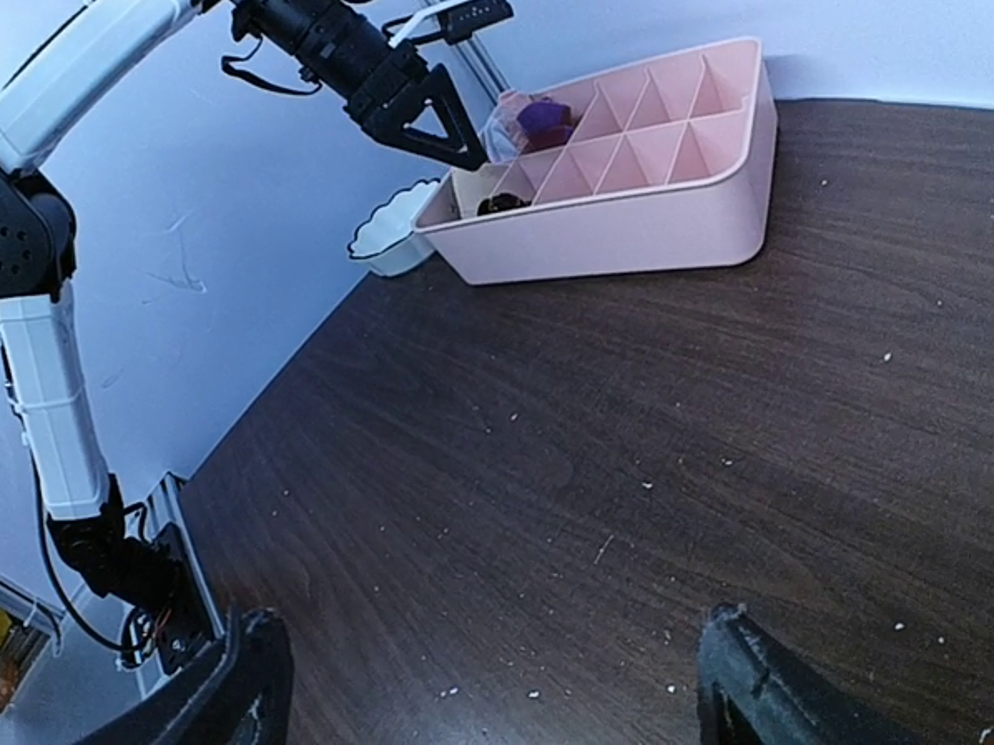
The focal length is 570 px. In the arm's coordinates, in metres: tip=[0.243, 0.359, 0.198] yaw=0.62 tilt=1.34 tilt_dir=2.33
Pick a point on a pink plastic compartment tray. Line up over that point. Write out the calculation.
Pink plastic compartment tray: pixel (703, 125)
Going straight down, the gripper lands at: (707, 741)
Gap right in the picture ≈ 0.138 m
Gap up in the picture ≈ 0.382 m
Picture right, in the arm's axes = (cos(yaw), sin(yaw)) = (cos(0.62), sin(0.62)) = (0.814, 0.581)
Picture up, in the arm's axes = (-sin(yaw), cos(yaw)) = (-0.581, 0.814)
Move = gap right × picture right + gap up × picture up = 0.138 × (0.814, 0.581) + 0.382 × (-0.581, 0.814) = (-0.110, 0.391) m
Target = tip + move = (0.243, 0.359) + (-0.110, 0.391) = (0.133, 0.750) m
Distance to move = √((-0.110)² + 0.391²) = 0.406 m
Already lined up (within 0.02 m)? 0.406 ≥ 0.02, so no
